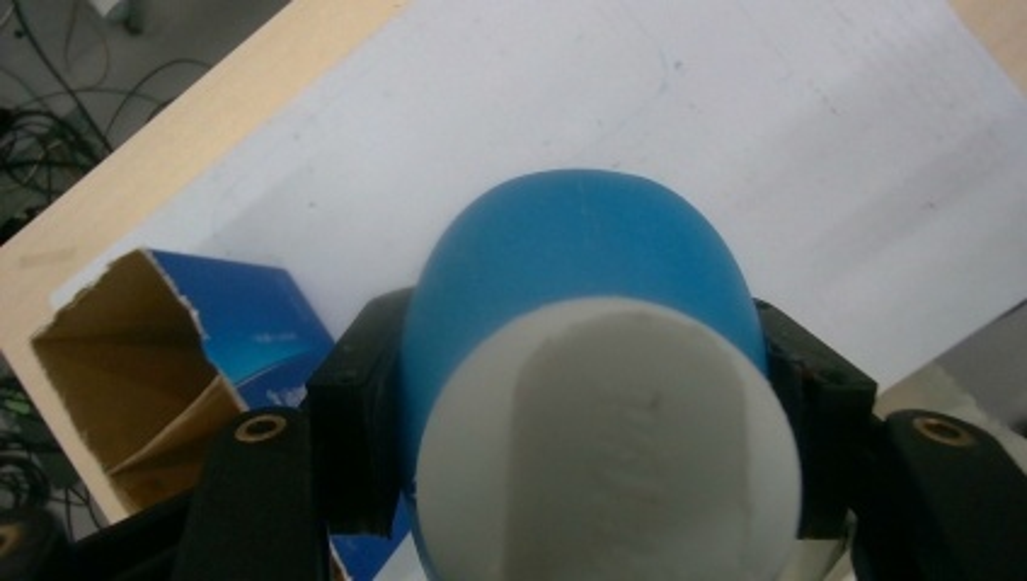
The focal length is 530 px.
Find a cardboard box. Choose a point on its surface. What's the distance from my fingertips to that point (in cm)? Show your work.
Where the fingertips would meet: pixel (557, 326), depth ≈ 11.4 cm
Cardboard box: pixel (144, 376), depth ≈ 38.8 cm
Forward = object depth - fingertip depth = 38.8 - 11.4 = 27.4 cm
Right of the fingertips ≈ -28.4 cm
Down from the fingertips ≈ 5.6 cm
Total distance = √(forward² + right² + down²) = √(27.4² + (-28.4)² + 5.6²) = 39.9 cm
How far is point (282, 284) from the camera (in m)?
0.446
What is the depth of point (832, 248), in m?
0.426
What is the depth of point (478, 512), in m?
0.057
